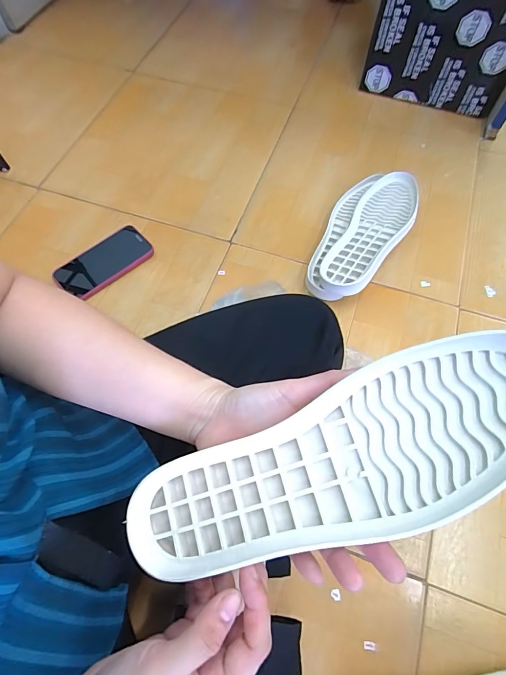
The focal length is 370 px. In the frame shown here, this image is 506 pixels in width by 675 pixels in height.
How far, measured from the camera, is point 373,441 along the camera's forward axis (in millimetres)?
243

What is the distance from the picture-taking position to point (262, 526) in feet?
0.840

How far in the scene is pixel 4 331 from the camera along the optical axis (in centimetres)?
27.7

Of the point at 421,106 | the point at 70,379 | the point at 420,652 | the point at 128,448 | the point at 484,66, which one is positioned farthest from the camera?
the point at 421,106

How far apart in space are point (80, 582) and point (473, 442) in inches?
12.21

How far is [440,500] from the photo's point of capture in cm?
22.0

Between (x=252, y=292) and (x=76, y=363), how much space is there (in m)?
0.300

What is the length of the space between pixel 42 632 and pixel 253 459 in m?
0.194

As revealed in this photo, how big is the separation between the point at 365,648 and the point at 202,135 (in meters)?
0.869

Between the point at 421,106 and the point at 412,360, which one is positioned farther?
the point at 421,106

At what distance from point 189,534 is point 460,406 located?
8.19 inches

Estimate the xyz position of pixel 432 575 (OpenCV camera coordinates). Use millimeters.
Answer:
(214, 285, 444)

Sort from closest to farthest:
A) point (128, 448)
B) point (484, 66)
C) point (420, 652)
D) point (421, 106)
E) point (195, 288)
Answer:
point (128, 448), point (420, 652), point (195, 288), point (484, 66), point (421, 106)

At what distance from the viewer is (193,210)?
2.226ft

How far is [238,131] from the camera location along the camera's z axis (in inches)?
30.46

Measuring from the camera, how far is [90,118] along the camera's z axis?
2.674 ft

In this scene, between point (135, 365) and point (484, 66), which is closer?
point (135, 365)

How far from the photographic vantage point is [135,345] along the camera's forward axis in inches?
11.90

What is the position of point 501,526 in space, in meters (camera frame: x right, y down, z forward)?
(0.310, 0.235, 0.462)

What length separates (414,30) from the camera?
701 mm

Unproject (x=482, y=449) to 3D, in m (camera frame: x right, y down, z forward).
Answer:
(0.138, 0.067, 0.223)

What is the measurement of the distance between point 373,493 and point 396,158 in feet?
2.358

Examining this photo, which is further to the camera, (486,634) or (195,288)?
(195,288)
